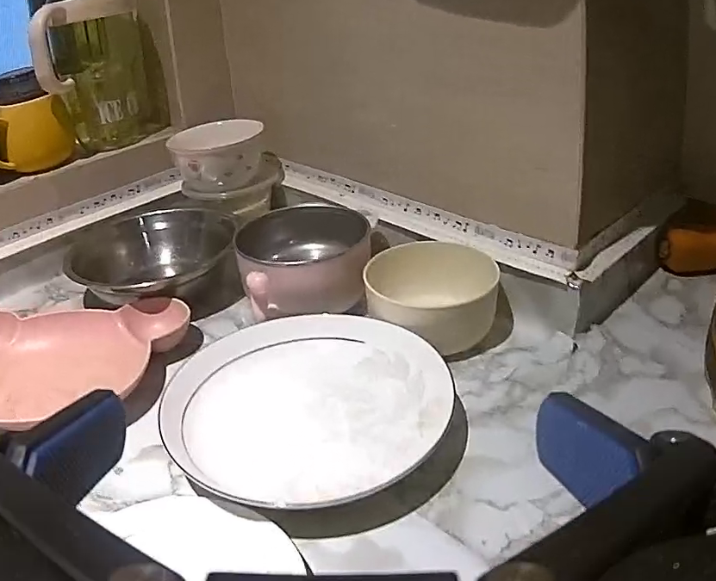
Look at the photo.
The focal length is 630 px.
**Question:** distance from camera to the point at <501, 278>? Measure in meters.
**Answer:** I'd estimate 0.534 m.

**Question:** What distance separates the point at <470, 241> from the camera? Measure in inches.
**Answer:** About 21.8 in.

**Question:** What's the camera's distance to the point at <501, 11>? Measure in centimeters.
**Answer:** The camera is 44.1 cm from the point at <501, 11>.

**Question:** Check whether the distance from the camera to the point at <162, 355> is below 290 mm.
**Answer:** no

